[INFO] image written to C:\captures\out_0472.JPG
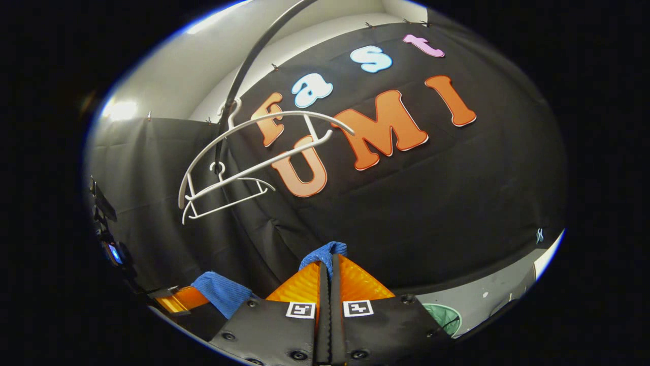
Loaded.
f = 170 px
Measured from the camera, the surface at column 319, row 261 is 0.13 m away.
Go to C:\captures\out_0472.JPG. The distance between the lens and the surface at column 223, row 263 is 0.77 m.
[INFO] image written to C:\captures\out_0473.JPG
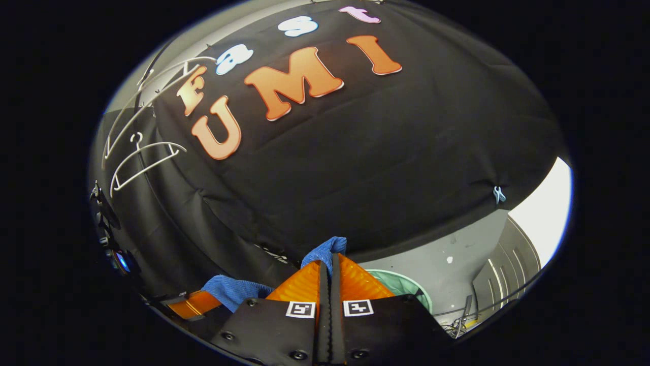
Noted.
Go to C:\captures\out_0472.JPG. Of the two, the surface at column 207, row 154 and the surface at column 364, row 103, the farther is the surface at column 207, row 154.
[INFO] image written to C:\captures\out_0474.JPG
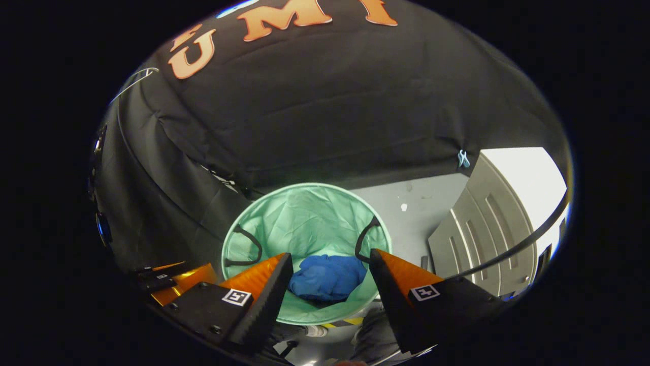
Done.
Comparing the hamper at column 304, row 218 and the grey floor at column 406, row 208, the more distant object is the grey floor.
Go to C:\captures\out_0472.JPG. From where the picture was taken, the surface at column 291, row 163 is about 0.85 m away.
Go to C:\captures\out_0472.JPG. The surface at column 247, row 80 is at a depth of 0.90 m.
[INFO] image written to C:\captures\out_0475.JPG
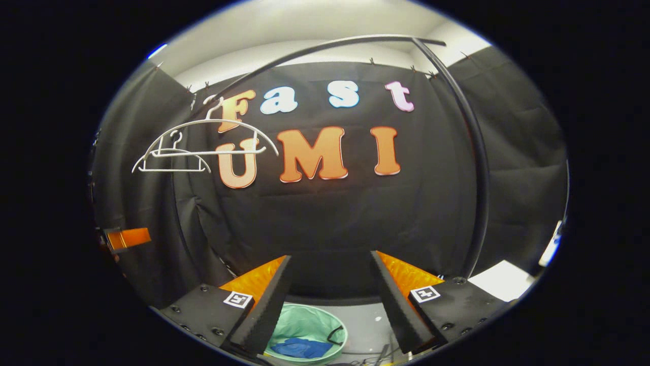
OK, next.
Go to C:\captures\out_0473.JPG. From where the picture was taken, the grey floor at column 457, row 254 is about 0.69 m away.
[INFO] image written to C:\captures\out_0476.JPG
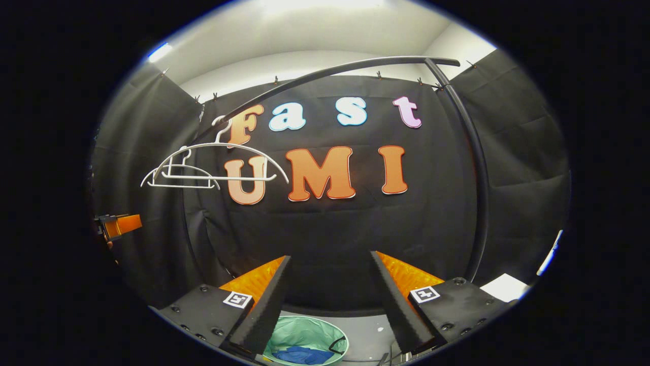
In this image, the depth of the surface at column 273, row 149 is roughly 0.90 m.
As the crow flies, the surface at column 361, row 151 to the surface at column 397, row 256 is 0.75 m.
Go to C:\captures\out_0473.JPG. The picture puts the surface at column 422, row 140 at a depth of 0.64 m.
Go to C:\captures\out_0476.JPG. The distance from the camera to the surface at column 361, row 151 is 0.90 m.
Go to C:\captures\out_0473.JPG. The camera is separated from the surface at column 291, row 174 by 0.74 m.
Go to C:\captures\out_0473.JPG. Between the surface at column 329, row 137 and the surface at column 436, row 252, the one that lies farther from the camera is the surface at column 436, row 252.
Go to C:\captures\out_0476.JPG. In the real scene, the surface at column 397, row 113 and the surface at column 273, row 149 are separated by 0.86 m, point to point.
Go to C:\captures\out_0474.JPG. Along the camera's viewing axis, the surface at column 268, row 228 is 0.48 m out.
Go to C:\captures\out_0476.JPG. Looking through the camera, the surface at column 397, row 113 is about 0.94 m away.
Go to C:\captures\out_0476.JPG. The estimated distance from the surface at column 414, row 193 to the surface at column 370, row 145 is 0.41 m.
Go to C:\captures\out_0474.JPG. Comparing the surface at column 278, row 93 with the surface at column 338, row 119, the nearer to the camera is the surface at column 278, row 93.
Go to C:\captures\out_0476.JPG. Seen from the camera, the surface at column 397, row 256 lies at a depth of 0.85 m.
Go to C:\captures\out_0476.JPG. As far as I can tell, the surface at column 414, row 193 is 0.87 m from the camera.
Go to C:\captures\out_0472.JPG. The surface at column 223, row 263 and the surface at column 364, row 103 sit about 1.30 m from each other.
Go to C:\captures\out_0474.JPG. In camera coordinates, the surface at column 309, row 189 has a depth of 0.46 m.
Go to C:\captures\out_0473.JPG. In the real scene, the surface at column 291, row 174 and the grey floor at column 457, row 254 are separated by 1.13 m, point to point.
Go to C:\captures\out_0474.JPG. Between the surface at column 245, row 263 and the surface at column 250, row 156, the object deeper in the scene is the surface at column 250, row 156.
